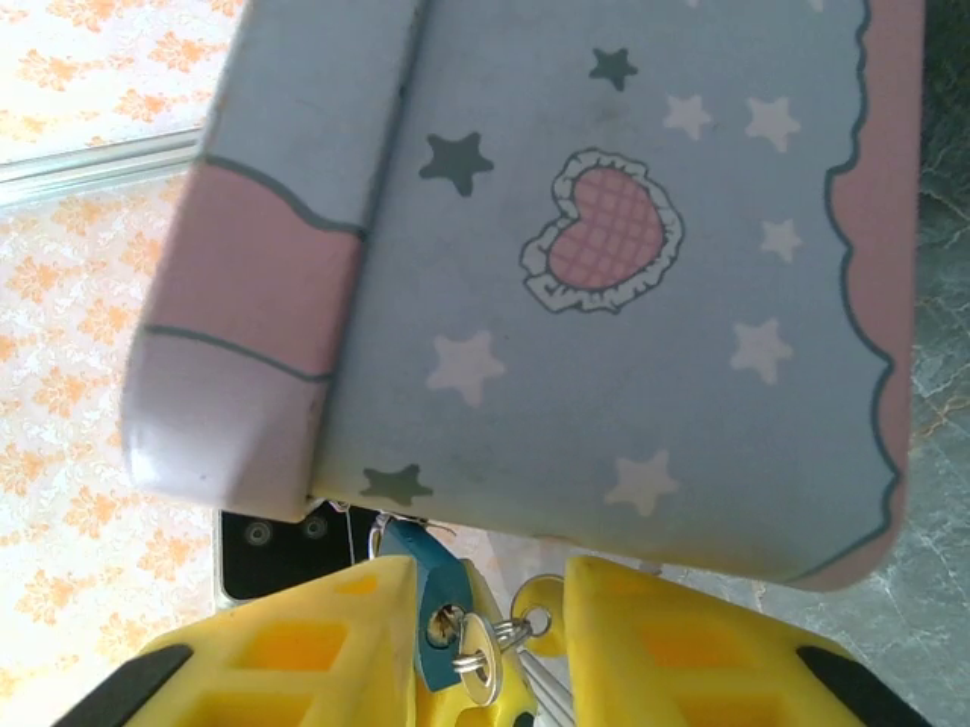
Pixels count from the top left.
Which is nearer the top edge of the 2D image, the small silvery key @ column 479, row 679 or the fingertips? The fingertips
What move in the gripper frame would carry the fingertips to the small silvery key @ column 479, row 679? 0.003 m to the left, 0.034 m down, 0.008 m forward
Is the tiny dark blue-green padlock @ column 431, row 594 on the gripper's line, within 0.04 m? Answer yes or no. Yes
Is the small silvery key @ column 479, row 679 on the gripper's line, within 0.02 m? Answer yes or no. No
